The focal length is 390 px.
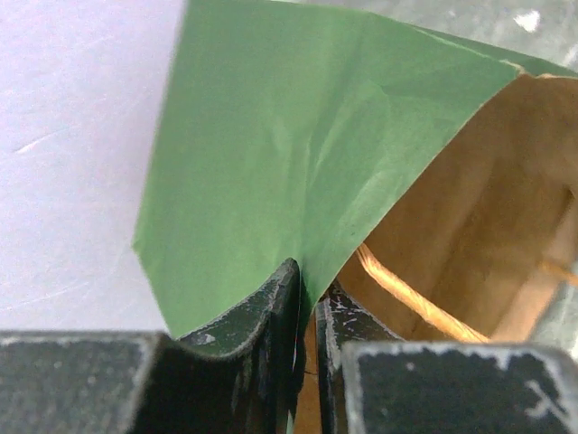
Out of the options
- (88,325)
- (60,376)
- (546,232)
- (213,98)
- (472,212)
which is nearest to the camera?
(60,376)

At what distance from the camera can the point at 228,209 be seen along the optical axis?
0.787ft

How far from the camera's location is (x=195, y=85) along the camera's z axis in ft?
0.927

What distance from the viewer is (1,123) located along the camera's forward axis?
1.130ft

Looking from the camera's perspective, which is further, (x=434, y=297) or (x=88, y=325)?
(x=88, y=325)

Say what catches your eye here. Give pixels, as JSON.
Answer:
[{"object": "dark green paper bag", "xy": [302, 154]}]

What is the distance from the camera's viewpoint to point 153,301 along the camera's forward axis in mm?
441

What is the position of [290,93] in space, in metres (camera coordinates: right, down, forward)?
(0.001, -0.066, 0.209)

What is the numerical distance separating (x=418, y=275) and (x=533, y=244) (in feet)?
0.222

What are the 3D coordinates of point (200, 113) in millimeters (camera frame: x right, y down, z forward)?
(-60, -71, 274)

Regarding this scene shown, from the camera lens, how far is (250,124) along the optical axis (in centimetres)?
23.2

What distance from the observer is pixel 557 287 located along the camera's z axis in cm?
20.2

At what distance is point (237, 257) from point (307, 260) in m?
0.095

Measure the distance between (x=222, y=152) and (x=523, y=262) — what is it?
19.2 cm

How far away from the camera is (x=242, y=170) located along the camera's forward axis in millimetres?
233

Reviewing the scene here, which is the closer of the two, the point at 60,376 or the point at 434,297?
the point at 60,376

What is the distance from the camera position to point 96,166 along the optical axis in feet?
1.298

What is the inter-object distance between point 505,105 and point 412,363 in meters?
0.220
